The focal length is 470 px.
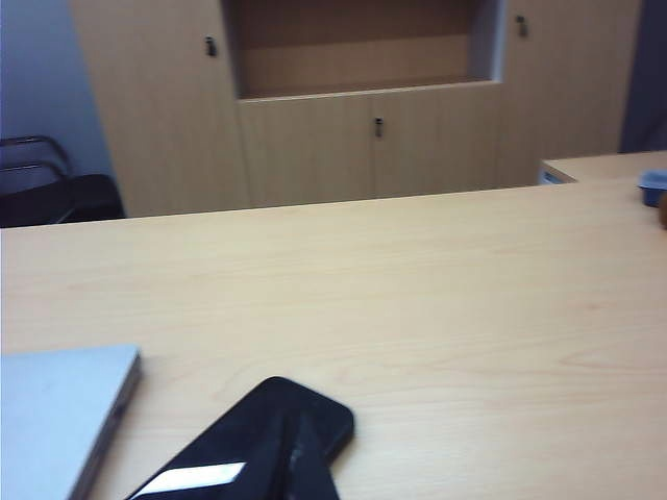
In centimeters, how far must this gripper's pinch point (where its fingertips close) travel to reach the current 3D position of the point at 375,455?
22.4

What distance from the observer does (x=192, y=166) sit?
1886 mm

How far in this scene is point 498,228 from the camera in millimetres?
613

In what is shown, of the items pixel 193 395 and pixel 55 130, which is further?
pixel 55 130

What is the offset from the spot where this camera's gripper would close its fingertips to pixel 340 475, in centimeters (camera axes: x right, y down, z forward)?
(0.9, 9.9, 19.0)

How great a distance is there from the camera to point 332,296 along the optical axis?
47.9cm

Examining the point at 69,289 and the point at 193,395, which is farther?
the point at 69,289

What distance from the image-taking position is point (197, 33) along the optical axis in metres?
1.70

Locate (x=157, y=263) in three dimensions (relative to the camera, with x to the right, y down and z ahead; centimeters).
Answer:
(-21.9, 1.8, 57.3)

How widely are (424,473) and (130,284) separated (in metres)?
0.38

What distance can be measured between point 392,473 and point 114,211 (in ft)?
6.37

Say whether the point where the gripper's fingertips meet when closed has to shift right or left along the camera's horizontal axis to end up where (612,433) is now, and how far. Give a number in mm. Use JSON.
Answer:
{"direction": "right", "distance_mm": 182}

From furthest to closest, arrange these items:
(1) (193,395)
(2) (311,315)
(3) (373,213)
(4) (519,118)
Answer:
(4) (519,118)
(3) (373,213)
(2) (311,315)
(1) (193,395)

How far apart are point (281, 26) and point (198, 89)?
58.0 centimetres

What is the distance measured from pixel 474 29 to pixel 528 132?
53.9cm

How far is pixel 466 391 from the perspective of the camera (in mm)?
345

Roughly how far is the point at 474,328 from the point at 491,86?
1.68m

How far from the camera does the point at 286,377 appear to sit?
35.0 cm

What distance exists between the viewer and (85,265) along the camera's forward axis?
0.58m

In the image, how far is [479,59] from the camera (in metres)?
2.06

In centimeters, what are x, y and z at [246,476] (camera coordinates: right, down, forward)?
(-1.5, 3.8, 7.9)

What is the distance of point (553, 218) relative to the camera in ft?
2.07

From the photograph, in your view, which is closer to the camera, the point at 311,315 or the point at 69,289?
the point at 311,315

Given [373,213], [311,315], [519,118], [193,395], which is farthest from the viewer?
[519,118]

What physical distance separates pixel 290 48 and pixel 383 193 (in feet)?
2.61

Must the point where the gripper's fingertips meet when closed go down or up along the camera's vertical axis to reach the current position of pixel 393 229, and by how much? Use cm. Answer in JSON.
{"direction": "up", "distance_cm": 6.2}

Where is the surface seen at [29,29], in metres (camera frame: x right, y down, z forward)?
(-1.346, -0.952, 2.054)
